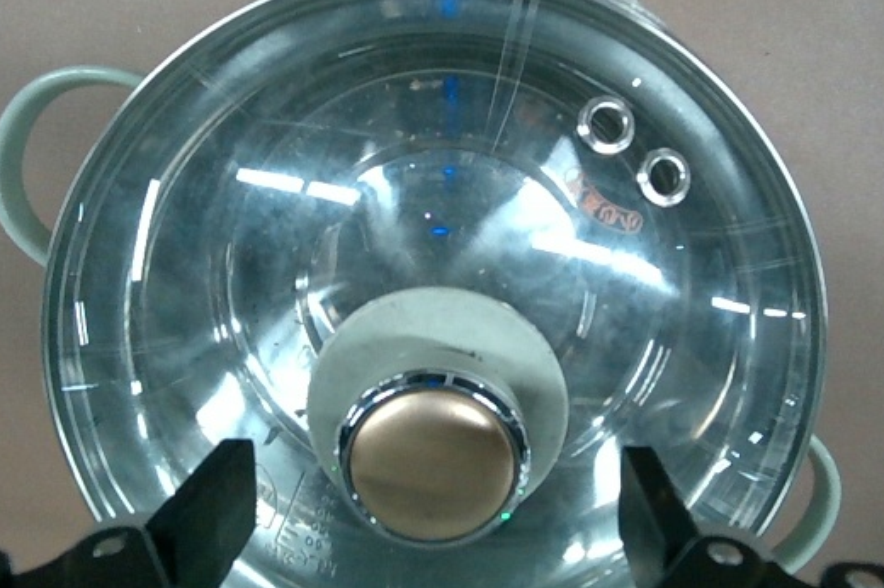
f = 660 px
1. With x increasing rightward in the image, would sorting the list [the loop handle, the copper knob] by descending x leave it unchanged?
No
2. Which side of the loop handle, right or left in the camera view, faces away from the copper knob?
Left
3. Reading the photo as a north-up map, which of the copper knob or the loop handle would you reach first when walking in from its southern edge?
The copper knob
